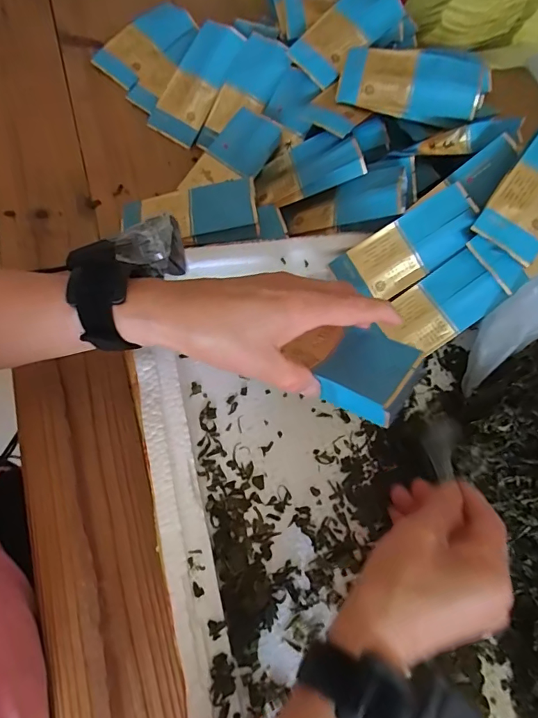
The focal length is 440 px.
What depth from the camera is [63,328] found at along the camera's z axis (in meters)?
0.282

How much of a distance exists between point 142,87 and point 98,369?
0.337 metres

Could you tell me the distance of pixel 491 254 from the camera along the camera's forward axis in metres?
0.361

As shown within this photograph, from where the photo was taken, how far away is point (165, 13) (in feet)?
1.701

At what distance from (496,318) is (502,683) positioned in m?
0.264

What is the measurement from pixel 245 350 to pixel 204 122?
1.076 feet

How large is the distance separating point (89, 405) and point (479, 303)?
329 mm

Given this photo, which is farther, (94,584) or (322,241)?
(322,241)

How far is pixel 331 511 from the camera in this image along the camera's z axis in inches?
13.03

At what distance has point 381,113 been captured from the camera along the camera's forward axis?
42.3cm

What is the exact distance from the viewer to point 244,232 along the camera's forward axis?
15.70 inches

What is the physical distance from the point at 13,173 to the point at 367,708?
0.490 metres

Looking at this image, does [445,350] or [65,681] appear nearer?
[65,681]

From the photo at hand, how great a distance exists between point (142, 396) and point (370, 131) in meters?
0.347

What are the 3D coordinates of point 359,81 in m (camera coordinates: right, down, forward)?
(0.085, -0.263, 0.418)

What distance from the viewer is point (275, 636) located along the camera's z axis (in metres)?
0.291

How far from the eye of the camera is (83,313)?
254 millimetres

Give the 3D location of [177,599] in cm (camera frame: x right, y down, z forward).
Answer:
(-5.5, 14.4, 26.5)

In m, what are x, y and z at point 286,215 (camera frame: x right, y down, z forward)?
(0.017, -0.142, 0.436)

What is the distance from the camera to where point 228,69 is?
1.566ft

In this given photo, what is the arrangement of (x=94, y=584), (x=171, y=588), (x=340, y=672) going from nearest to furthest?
1. (x=340, y=672)
2. (x=171, y=588)
3. (x=94, y=584)

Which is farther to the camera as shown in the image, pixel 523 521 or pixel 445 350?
pixel 445 350

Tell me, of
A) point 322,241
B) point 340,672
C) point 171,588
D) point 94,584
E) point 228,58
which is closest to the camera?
point 340,672
